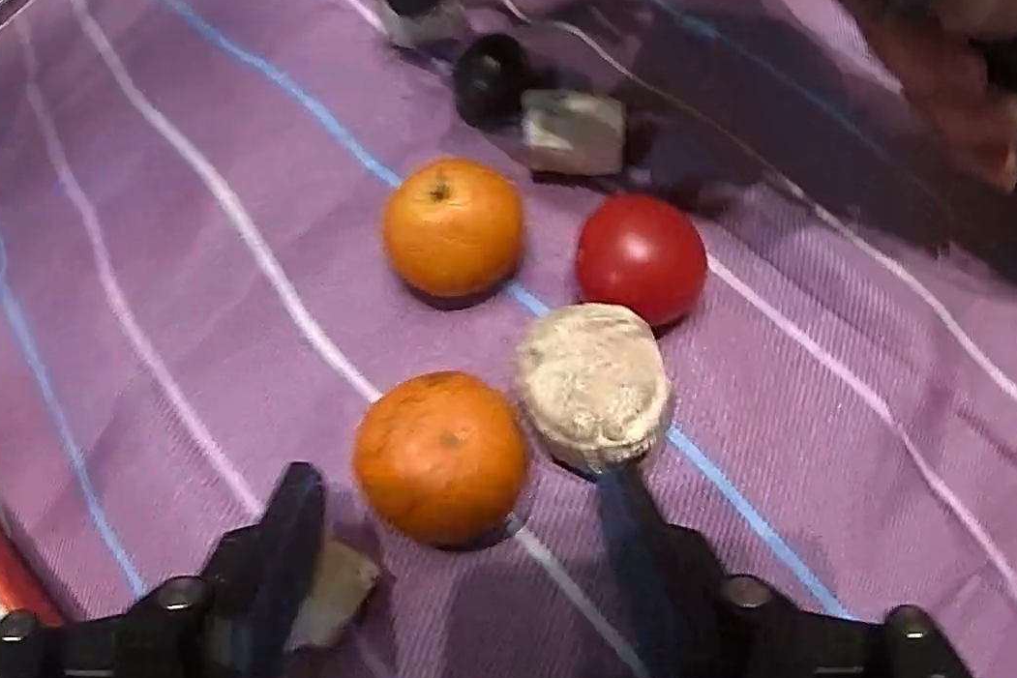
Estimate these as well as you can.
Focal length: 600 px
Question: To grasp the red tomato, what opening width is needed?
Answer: I'd estimate 31 mm.

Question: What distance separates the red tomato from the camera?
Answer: The red tomato sits about 127 mm away.

